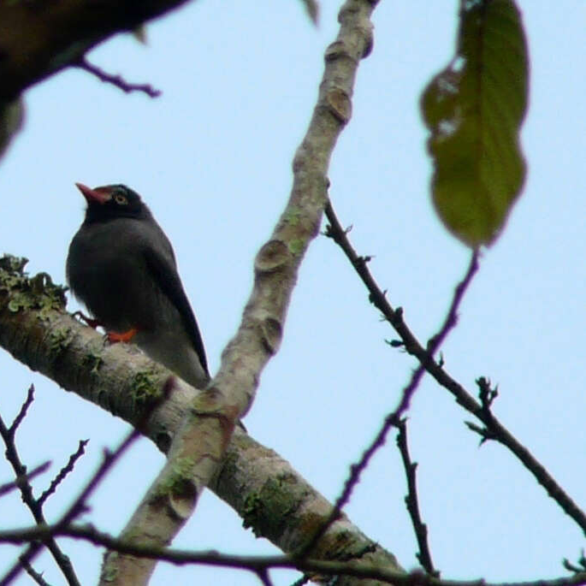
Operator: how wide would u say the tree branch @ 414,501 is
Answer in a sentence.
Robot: It measures about 0.01 m.
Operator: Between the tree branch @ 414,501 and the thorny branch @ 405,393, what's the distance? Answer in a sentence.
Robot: That's roughly 0.20 m.
